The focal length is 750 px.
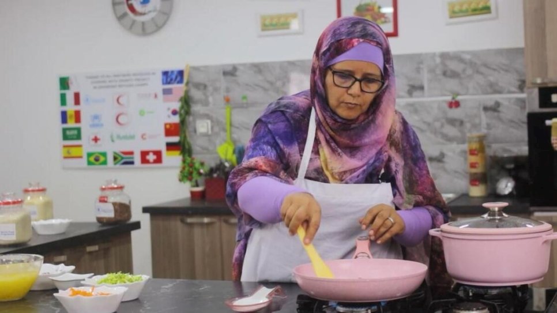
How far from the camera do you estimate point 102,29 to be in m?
4.78

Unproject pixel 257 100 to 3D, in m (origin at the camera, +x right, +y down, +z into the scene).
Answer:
(-0.13, -0.34, 4.50)

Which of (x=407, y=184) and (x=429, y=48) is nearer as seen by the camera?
(x=407, y=184)

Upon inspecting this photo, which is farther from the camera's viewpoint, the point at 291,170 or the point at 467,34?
the point at 467,34

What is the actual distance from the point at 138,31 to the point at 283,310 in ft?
11.0

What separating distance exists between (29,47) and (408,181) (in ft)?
12.0

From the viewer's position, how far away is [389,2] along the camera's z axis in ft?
13.7

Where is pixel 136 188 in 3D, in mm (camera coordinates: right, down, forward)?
(-900, 205, 4746)

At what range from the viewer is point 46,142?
496cm

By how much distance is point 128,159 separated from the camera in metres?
4.75

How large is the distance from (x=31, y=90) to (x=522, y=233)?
13.4ft

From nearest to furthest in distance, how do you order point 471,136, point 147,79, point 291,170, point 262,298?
point 262,298
point 291,170
point 471,136
point 147,79

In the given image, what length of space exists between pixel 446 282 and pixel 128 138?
10.1 ft

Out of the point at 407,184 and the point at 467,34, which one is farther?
the point at 467,34

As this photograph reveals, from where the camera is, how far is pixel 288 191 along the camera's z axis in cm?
175

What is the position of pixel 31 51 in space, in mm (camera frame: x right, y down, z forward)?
(-1647, -699, 4973)

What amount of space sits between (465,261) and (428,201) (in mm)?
411

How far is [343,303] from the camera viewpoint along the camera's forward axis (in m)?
1.51

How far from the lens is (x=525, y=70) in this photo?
152 inches

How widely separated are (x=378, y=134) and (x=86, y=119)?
3224 mm

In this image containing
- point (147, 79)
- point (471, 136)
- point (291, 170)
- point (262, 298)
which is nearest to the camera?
point (262, 298)

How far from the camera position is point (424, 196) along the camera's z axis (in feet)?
6.64

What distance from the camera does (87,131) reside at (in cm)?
486
